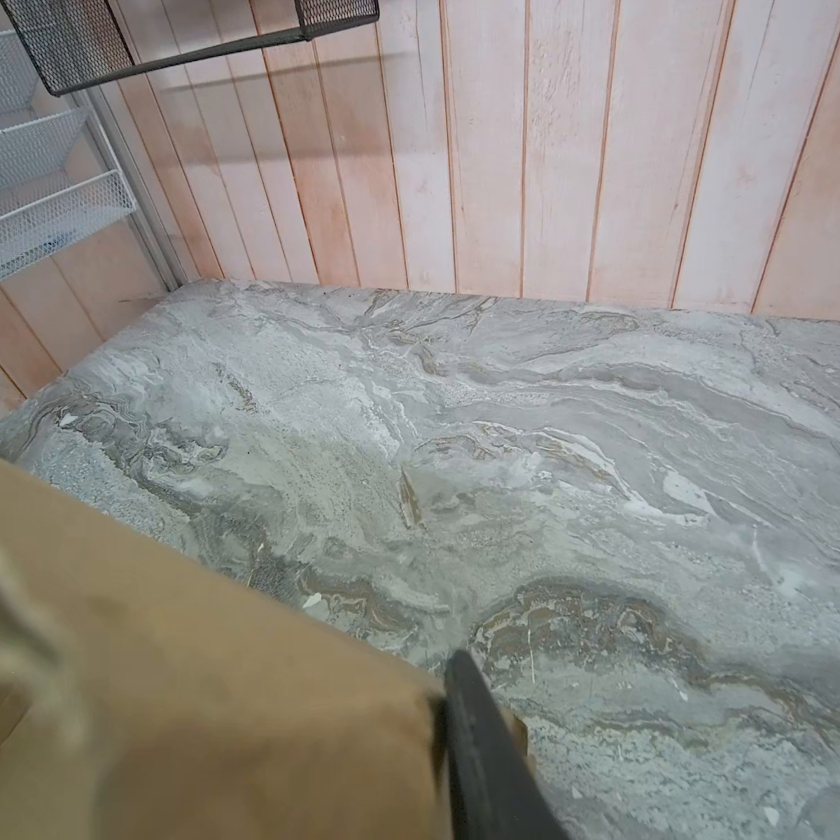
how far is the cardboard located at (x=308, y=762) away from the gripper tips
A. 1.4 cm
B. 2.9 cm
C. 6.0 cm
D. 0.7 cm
B
